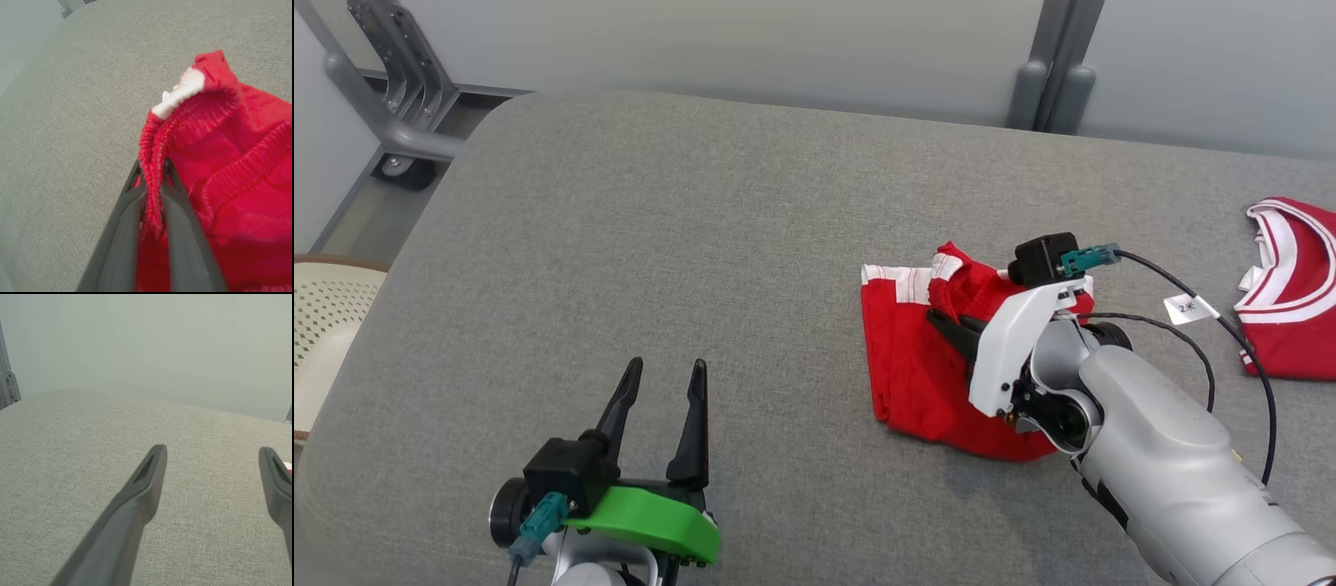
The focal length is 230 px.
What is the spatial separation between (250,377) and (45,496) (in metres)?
0.615

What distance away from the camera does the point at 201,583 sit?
0.581ft

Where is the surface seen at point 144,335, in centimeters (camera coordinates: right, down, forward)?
(-0.1, -30.1, 68.1)

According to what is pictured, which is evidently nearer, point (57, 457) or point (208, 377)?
point (57, 457)

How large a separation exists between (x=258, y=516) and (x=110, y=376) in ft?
2.183

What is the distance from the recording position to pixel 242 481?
0.857 feet

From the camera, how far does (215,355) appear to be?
64.7 centimetres

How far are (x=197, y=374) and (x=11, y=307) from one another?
1.869 feet

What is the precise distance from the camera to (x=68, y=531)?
0.224 m

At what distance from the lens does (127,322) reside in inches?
26.67

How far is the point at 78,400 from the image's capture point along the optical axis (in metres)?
0.447

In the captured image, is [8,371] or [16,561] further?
[8,371]

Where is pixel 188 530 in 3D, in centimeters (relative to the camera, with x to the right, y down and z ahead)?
(4.0, 8.6, 21.4)

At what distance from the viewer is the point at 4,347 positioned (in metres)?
0.835

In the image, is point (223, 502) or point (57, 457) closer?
point (223, 502)

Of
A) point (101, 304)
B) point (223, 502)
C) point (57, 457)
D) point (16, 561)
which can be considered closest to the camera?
point (16, 561)

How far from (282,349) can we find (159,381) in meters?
0.379

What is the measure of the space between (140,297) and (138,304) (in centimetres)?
2.1

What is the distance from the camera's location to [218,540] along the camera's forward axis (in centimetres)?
20.3

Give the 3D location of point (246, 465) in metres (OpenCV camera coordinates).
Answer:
(0.131, 0.034, 0.285)

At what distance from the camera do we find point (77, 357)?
77.9cm

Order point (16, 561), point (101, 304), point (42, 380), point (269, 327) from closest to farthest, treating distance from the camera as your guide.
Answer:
1. point (16, 561)
2. point (269, 327)
3. point (101, 304)
4. point (42, 380)
